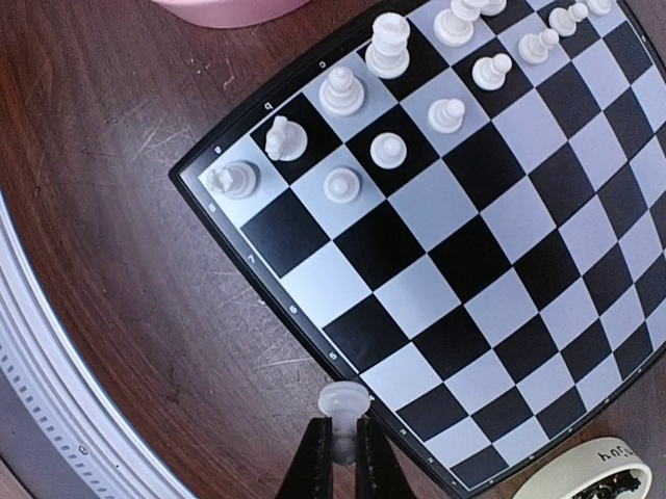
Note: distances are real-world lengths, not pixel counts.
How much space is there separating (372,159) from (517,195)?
0.238 ft

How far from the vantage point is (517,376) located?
0.17 metres

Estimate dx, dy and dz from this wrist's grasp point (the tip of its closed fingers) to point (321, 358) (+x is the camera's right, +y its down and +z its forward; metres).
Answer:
(-0.010, 0.003, 0.083)

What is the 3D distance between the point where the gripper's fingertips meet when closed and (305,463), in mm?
26

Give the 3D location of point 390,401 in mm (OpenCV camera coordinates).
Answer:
(29, 84, 178)

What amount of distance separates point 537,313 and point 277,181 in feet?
0.49

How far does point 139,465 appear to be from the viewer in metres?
0.22

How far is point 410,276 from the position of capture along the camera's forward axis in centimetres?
16.4

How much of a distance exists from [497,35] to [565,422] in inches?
9.10

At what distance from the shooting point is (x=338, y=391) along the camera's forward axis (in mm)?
99

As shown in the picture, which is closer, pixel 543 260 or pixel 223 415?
pixel 543 260

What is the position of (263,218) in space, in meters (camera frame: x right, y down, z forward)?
(-0.035, -0.013, 0.163)

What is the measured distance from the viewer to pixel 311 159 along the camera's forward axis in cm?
15.7

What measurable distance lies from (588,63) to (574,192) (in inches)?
2.85

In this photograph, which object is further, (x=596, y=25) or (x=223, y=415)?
(x=223, y=415)

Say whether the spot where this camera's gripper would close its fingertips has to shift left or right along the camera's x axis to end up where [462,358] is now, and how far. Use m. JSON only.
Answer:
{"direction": "right", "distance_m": 0.063}

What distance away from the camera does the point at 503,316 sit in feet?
0.54

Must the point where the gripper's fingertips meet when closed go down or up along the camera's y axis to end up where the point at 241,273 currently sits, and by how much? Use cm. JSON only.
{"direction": "up", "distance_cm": 4.1}

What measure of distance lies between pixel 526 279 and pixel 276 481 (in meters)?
0.21

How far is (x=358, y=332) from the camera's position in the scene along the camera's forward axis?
171mm

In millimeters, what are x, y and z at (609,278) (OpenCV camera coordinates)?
(153, 18, 158)

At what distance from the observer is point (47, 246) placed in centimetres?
19.1

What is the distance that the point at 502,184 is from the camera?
0.15m
